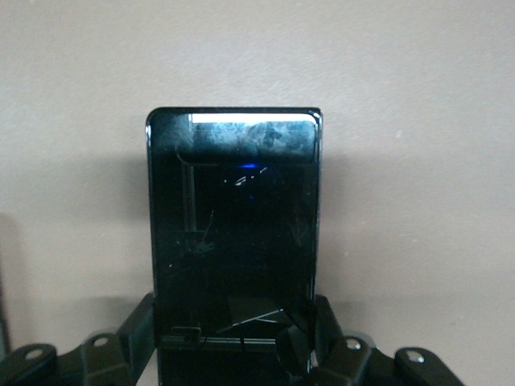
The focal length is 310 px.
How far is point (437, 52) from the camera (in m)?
0.133
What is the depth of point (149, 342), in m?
0.134
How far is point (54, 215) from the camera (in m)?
0.145
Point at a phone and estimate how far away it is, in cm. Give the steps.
Location: (235, 172)
Opposite edges: (152, 246), (316, 246)
Span in pixels = 316 − 152 = 164 px
Real span ≈ 7.0 cm
Depth = focal length × real span ÷ span in pixels = 310 × 7.0 ÷ 164 = 13.2 cm
